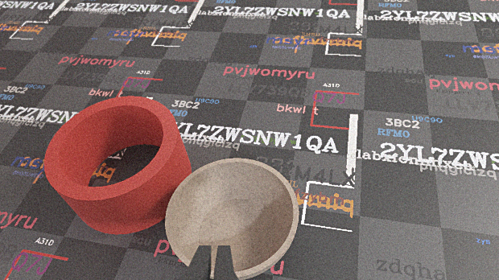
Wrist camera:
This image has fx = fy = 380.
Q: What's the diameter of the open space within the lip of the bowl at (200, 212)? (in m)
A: 0.08
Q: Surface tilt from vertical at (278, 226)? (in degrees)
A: 36
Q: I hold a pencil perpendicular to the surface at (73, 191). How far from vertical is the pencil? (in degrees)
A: 0
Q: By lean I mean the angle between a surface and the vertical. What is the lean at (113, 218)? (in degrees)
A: 0
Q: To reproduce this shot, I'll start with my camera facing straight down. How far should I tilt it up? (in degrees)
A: 41
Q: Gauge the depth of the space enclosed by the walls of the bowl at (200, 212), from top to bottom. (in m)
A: 0.03
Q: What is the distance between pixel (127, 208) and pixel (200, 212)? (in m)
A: 0.05
